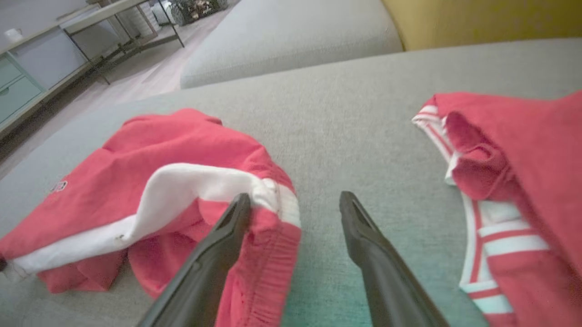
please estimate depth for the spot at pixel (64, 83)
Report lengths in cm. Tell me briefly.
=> It's 177.3 cm away.
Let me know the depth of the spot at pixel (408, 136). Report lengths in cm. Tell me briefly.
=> 18.8 cm, roughly.
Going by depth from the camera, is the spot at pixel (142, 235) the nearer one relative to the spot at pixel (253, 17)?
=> Yes.
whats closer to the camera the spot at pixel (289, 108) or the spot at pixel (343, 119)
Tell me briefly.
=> The spot at pixel (343, 119) is nearer.
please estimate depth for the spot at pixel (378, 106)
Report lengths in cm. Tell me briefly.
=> 22.2 cm from the camera.
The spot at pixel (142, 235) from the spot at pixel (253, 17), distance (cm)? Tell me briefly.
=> Looks like 70.1 cm.
